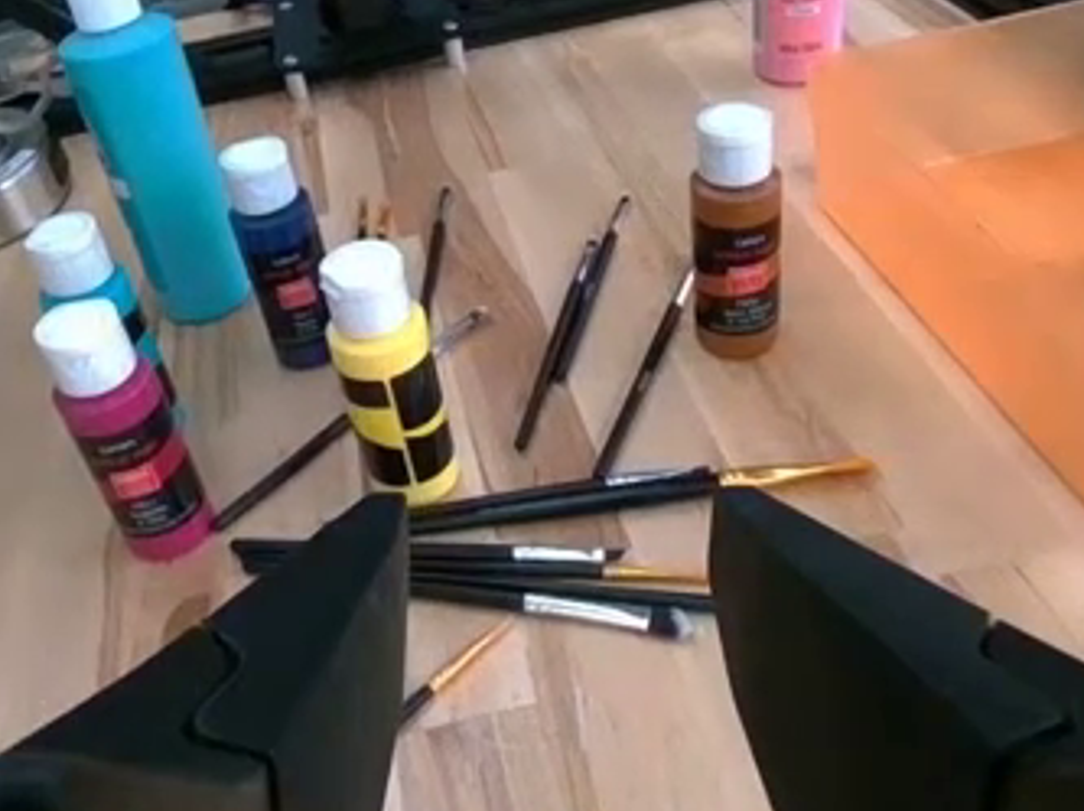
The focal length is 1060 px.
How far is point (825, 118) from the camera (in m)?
0.466
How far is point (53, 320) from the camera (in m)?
0.338
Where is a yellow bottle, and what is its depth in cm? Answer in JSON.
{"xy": [379, 340], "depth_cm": 34.4}
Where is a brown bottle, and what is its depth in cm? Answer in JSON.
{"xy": [734, 184], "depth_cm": 38.2}
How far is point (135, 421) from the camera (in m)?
0.351
